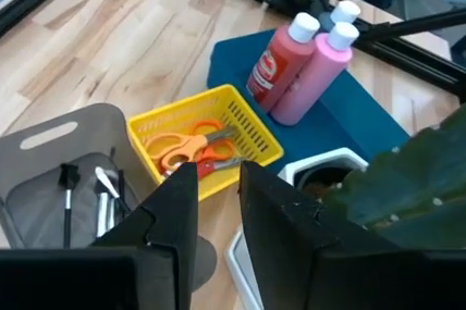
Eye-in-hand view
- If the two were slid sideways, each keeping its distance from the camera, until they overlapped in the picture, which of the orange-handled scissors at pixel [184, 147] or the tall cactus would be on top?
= the tall cactus
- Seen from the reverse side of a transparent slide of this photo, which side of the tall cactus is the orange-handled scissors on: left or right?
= right
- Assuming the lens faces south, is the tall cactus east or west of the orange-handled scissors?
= west
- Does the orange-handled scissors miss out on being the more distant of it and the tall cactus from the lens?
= no
